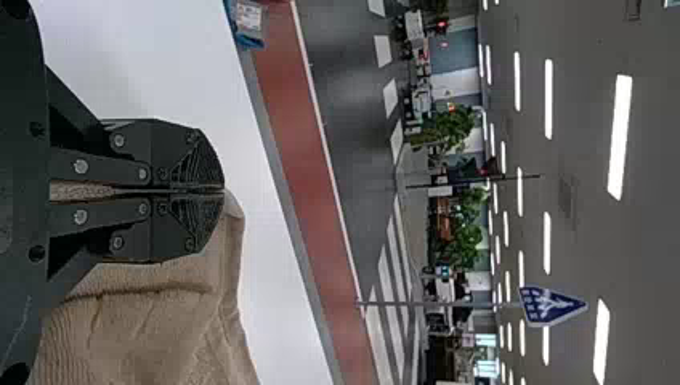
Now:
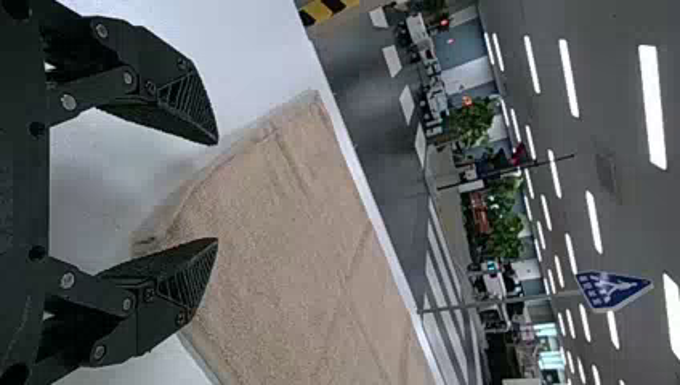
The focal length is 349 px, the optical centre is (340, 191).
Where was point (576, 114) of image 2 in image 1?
[549, 136]
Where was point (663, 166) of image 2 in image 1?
[617, 196]
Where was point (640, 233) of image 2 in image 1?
[586, 258]
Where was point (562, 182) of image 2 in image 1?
[525, 201]
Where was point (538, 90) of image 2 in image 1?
[518, 108]
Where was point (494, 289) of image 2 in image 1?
[444, 294]
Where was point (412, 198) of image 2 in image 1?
[379, 192]
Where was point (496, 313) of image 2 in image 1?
[442, 317]
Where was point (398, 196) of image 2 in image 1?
[363, 185]
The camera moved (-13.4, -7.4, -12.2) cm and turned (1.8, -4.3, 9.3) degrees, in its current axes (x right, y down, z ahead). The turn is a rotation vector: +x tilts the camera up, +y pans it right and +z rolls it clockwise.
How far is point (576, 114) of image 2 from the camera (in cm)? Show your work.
In image 1: (549, 136)
Lens distortion: small
Without the rotation = (549, 136) rotated by (-1.8, 4.3, -9.3) degrees = (573, 108)
Parallax in y = 108 - 114 = -6 px, too small to triangulate
Depth by eye ≈ 559.1 cm
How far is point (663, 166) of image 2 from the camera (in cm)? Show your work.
In image 1: (617, 196)
Lens distortion: small
Without the rotation = (617, 196) rotated by (-1.8, 4.3, -9.3) degrees = (660, 158)
Parallax in y = 158 - 166 = -8 px, too small to triangulate
Depth by eye ≈ 346.6 cm
